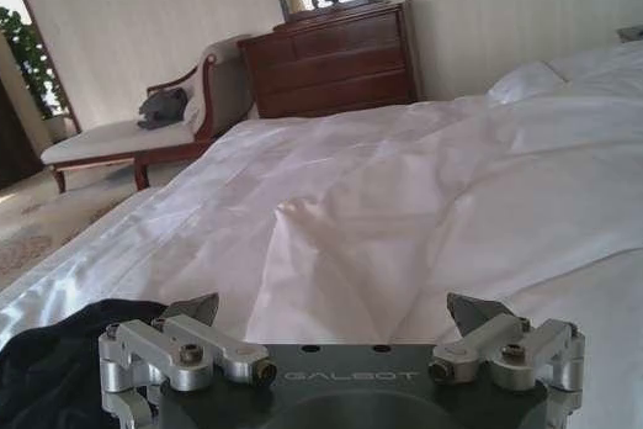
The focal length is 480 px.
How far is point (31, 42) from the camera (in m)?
4.52
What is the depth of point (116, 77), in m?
4.32
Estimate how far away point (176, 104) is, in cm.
370.0
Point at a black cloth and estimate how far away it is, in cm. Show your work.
Location: (161, 109)
Edges: (140, 114), (186, 101)
Apparent span = sqrt((186 - 140)**2 + (114 - 101)**2) = 48 px
Real span ~ 37.9 cm
Distance = focal length * real span / apparent span = 480 * 37.9 / 48 = 379.0 cm
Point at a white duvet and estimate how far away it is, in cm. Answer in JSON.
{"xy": [529, 195], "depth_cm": 59.5}
